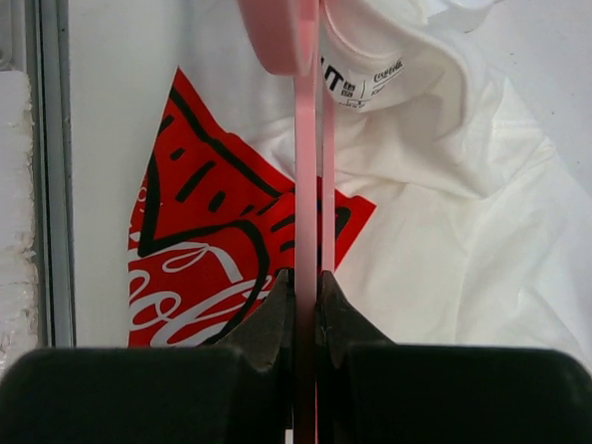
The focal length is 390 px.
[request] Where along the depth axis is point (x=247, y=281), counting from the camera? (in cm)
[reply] Roughly 23.3 centimetres.
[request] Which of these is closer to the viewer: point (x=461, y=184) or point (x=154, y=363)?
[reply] Point (x=154, y=363).
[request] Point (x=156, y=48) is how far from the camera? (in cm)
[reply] Roughly 28.9 centimetres.
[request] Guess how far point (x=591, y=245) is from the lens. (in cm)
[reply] Roughly 28.1 centimetres.
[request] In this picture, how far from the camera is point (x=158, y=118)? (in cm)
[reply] Roughly 27.6 centimetres.
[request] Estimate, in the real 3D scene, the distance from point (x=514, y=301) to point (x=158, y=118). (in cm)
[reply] Roughly 27.9 centimetres.
